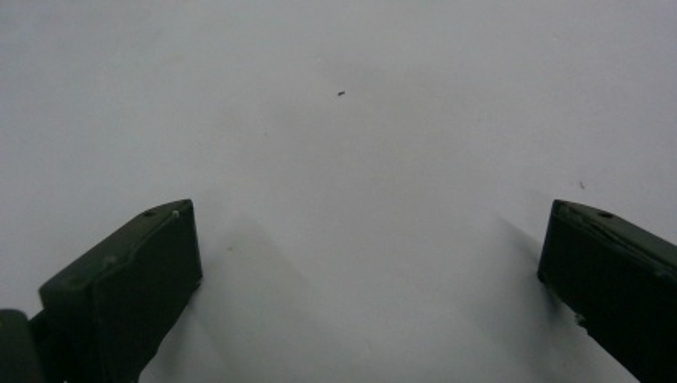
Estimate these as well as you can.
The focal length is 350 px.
More than 20 cm between the camera and the surface at [261, 283]?
1) Yes 2) No
2)
More than 20 cm between the camera and the surface at [16, 115]?
1) No 2) Yes
1)
More than 20 cm between the camera and the surface at [75, 203]?
1) No 2) Yes
1)
More than 4.1 cm between the camera and the surface at [649, 236]?
1) No 2) Yes
2)
